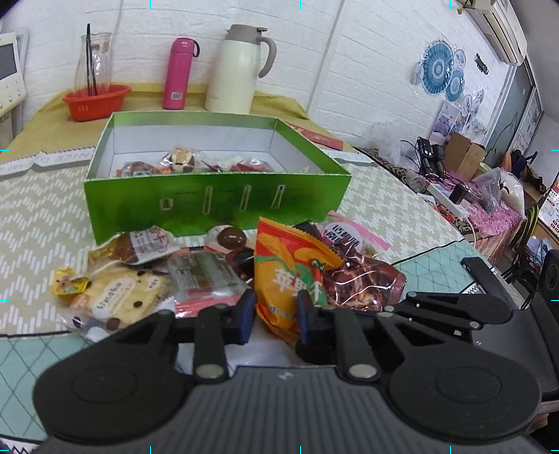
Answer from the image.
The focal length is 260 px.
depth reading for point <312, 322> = 99 mm
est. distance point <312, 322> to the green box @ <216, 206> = 168 mm
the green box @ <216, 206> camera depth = 236 mm
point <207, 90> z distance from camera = 617 mm
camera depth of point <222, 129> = 390 mm
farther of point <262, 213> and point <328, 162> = Point <328, 162>
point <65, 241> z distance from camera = 184 mm
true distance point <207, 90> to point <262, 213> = 545 mm
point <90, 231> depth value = 205 mm
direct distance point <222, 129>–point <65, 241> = 292 mm
